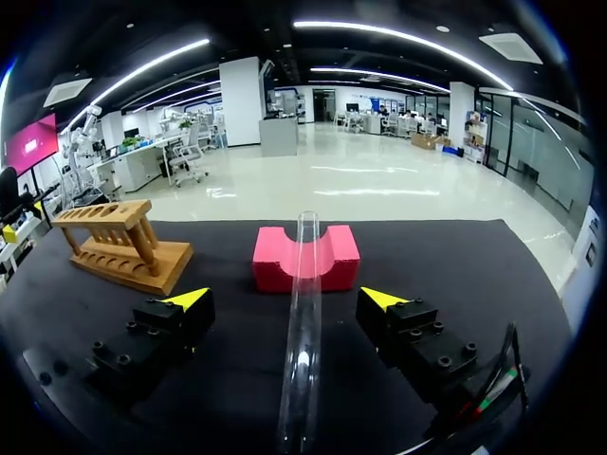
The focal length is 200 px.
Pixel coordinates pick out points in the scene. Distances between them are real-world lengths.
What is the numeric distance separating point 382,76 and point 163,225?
6657 millimetres

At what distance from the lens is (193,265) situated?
7.39 inches

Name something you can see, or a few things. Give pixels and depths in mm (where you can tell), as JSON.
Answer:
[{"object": "clear glass test tube", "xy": [303, 323]}, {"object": "pink cradle block", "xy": [343, 259], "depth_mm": 140}]

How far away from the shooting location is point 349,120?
17.003 feet

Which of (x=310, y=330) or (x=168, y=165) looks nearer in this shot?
(x=310, y=330)

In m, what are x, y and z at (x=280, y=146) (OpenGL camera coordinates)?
(-0.197, 1.351, -3.485)

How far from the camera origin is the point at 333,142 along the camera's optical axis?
4.24 m

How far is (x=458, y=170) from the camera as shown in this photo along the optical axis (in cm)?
301.1

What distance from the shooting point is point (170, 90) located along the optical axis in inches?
168.31

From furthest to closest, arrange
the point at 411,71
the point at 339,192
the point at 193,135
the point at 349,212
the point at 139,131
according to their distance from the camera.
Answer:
the point at 139,131 > the point at 411,71 > the point at 193,135 > the point at 339,192 > the point at 349,212

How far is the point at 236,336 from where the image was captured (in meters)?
0.12

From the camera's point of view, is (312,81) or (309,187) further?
(312,81)

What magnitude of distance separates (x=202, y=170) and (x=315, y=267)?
349.9cm

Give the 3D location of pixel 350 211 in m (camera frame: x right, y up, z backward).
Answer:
(0.564, 0.082, -1.854)

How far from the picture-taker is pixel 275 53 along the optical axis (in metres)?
3.37

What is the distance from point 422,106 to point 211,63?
20.689 feet

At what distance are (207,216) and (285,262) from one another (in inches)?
75.05

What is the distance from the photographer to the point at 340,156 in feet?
11.01
